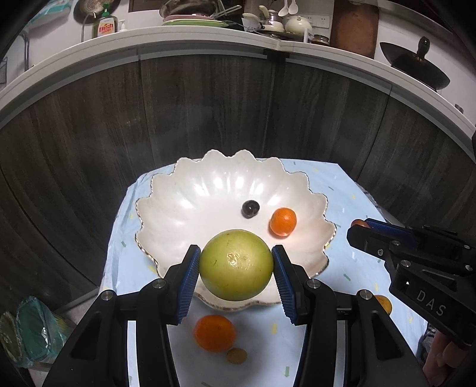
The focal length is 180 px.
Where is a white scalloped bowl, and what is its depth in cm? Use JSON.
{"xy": [190, 208], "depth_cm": 31.3}
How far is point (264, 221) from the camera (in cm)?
31.0
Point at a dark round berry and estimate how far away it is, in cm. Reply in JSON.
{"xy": [250, 208], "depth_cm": 29.9}
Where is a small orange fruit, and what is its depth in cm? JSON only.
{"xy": [282, 221], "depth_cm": 26.5}
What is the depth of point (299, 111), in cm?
52.3
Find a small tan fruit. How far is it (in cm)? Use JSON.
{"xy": [237, 355], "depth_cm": 15.1}
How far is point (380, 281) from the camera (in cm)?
22.4
